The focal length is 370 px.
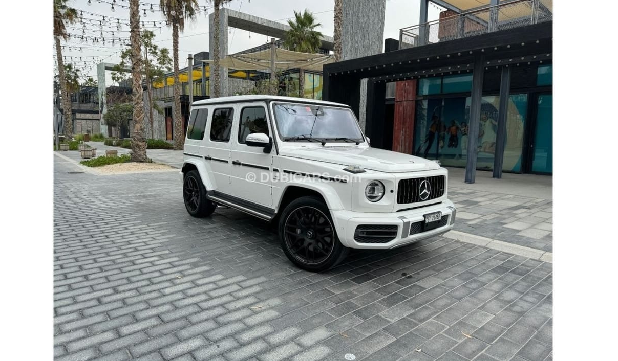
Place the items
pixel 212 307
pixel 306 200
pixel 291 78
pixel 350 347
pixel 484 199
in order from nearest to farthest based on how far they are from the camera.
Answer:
pixel 350 347
pixel 212 307
pixel 306 200
pixel 484 199
pixel 291 78

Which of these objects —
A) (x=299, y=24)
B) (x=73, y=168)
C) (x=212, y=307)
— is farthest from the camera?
(x=299, y=24)

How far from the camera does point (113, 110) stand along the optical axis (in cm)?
3213

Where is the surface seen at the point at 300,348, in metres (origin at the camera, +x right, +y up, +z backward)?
(-0.06, -1.20, -2.64)

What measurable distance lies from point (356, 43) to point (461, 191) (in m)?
13.4

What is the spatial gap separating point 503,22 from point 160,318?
46.1 feet

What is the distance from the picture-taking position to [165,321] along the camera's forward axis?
2946mm

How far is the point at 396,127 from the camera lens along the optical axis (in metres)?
17.5

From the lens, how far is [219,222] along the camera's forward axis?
607 centimetres

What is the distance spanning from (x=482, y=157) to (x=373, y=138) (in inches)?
171

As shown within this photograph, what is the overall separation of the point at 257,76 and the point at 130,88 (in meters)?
19.1

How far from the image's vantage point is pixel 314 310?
126 inches

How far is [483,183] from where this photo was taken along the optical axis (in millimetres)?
11016

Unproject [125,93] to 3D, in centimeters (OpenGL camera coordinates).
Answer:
(-1840, 874, -3631)

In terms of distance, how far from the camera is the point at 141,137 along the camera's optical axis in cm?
1481

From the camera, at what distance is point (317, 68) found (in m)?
21.0

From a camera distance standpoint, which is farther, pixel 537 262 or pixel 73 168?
pixel 73 168

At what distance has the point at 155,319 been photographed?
9.75ft

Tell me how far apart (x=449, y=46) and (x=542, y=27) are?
7.35 feet

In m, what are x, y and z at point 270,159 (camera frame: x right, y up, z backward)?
(-0.48, 0.26, -4.52)

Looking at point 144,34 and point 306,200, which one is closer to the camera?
point 306,200

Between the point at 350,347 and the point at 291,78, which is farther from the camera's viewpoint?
the point at 291,78

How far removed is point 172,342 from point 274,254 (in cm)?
201
